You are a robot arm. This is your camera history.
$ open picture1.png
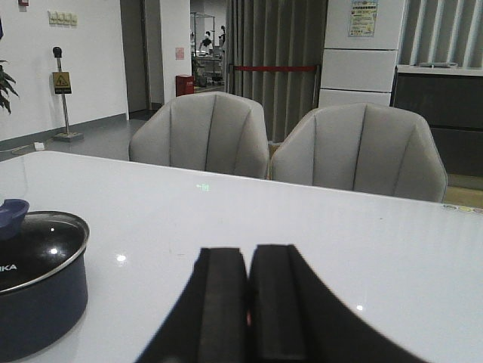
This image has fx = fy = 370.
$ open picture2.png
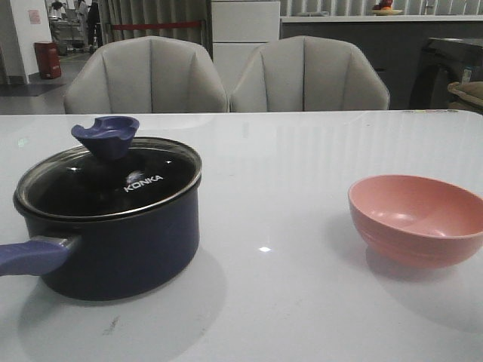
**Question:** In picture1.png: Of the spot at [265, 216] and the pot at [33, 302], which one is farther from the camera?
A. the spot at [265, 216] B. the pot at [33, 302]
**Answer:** A

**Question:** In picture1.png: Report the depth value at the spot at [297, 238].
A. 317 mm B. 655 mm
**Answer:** B

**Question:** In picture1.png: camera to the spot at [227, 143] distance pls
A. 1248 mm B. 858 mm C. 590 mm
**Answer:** A

